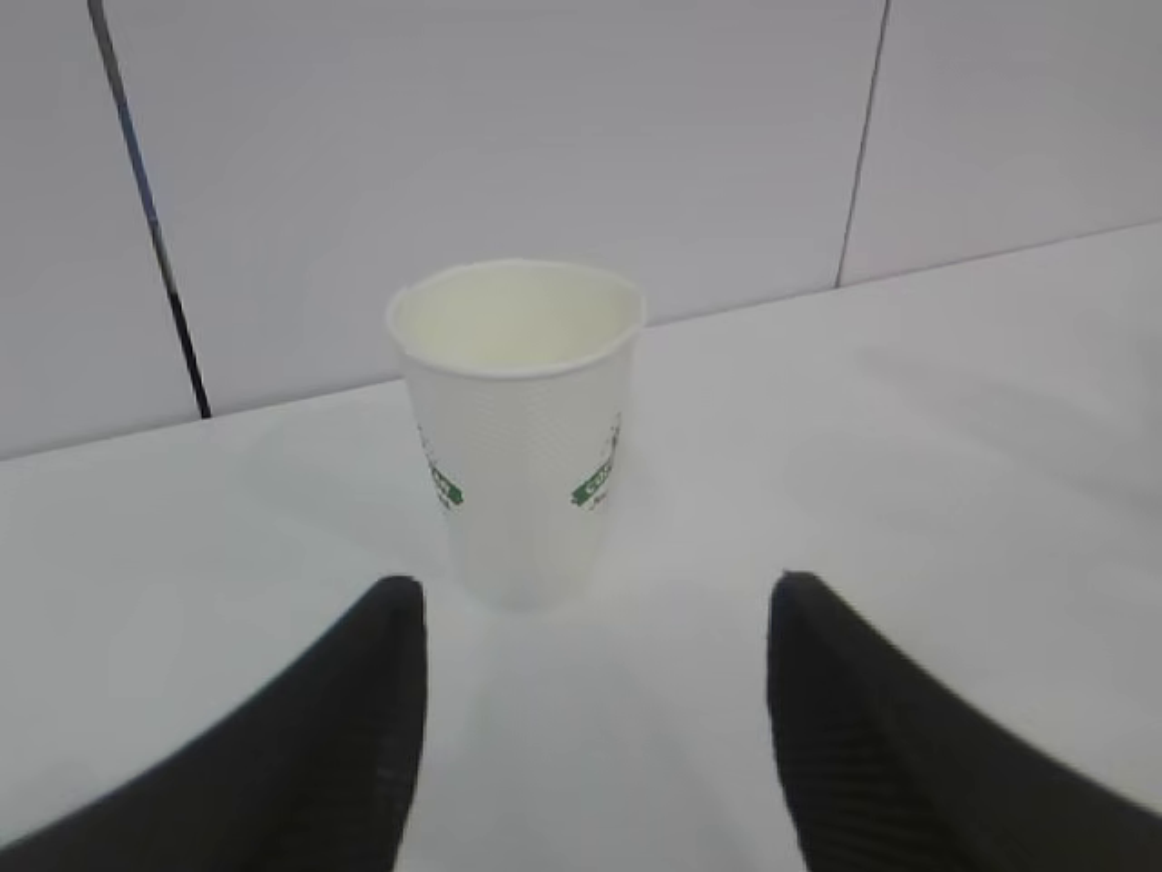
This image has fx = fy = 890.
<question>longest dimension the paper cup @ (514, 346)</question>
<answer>approx. 13.4cm</answer>
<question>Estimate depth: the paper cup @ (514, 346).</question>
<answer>approx. 37.6cm</answer>
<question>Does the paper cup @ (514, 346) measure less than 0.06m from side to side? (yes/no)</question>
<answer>no</answer>
